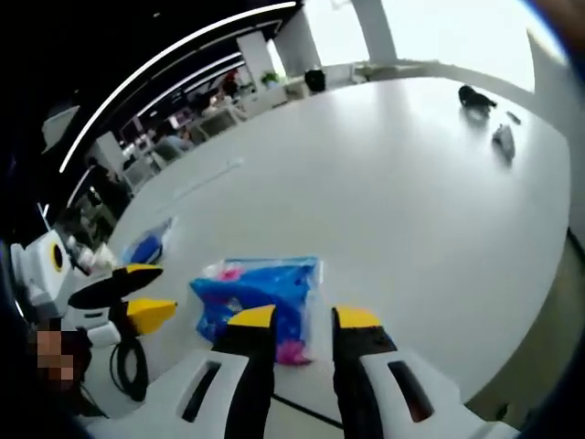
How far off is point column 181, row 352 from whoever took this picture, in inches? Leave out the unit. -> 6.3
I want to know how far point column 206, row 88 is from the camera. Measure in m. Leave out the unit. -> 4.050
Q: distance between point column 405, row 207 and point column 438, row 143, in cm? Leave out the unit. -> 21.5
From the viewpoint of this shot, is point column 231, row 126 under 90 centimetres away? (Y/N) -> N
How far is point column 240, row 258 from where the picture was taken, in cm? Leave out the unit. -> 23.9
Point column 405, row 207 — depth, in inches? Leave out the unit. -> 8.5
